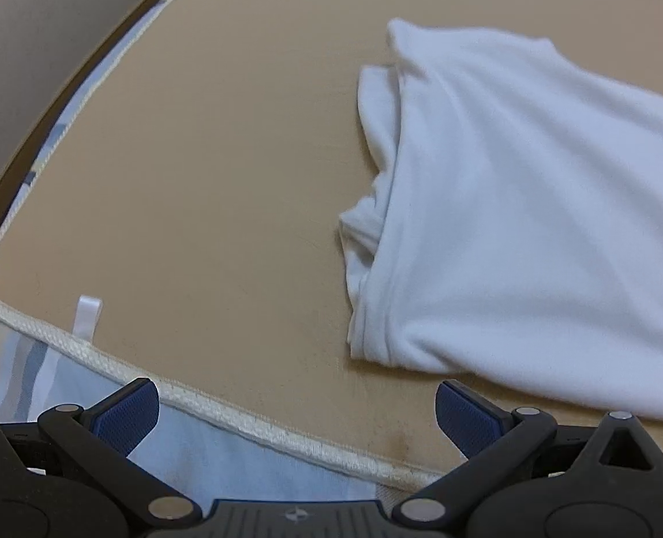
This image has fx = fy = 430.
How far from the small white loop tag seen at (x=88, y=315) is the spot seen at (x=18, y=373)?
about 0.082 m
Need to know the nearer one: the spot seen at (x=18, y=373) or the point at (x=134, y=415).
the point at (x=134, y=415)
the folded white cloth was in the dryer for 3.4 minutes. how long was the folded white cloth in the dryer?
it was in the dryer for 3.4 minutes.
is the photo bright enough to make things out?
yes, it's lit well enough to see everything clearly, though it's a bit soft.
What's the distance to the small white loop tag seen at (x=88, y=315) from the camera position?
about 0.263 m
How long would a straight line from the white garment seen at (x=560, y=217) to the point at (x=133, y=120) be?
about 0.354 m
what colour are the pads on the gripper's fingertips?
the fingertip pads are dark blue.
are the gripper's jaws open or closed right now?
the gripper is open, with a wide gap between its fingers.
